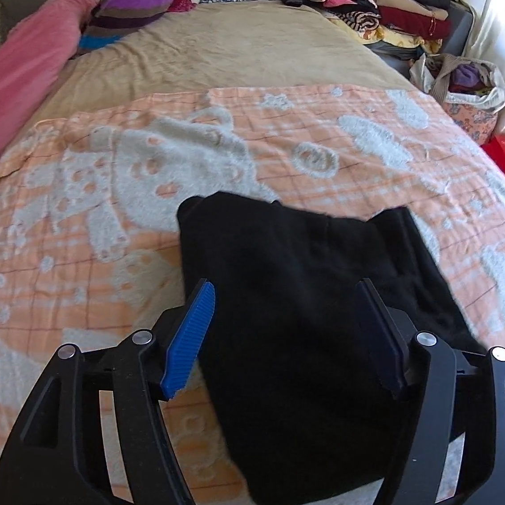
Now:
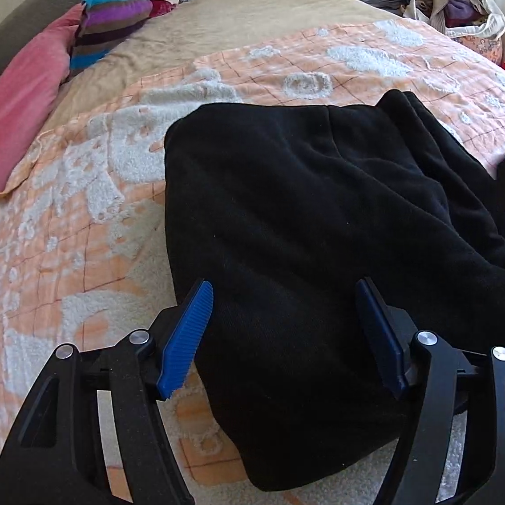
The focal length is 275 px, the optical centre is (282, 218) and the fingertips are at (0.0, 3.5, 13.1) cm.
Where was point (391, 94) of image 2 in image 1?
[388, 213]
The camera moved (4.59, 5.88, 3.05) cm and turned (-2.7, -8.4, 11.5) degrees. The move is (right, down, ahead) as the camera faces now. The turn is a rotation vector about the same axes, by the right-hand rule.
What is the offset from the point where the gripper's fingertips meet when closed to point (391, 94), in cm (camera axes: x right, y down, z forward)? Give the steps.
Same point in image 1: (388, 213)
Lens distortion: too large to triangulate
Depth ≈ 18.4 cm
Right of the camera ≈ 8.4 cm
Down from the camera ≈ -9.5 cm
From the fingertips = (right, down, depth) - fingertips = (8.4, -9.5, 18.4) - (0.0, 3.5, 13.1) = (8.4, -13.0, 5.3) cm
Between the fingers? no
